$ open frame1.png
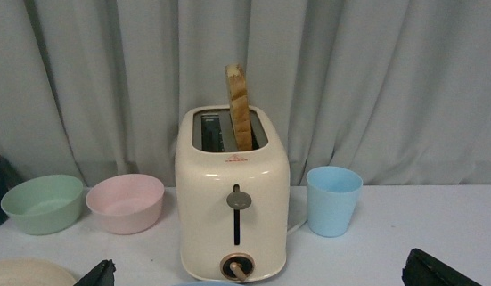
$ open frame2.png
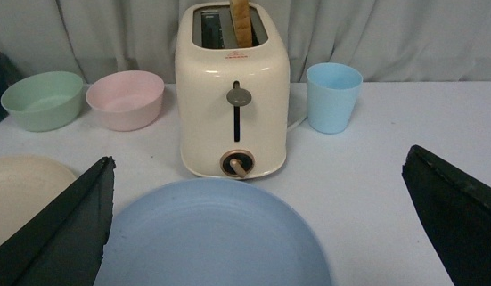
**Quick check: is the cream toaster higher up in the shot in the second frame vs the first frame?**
yes

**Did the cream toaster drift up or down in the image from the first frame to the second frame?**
up

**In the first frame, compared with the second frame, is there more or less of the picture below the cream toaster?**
less

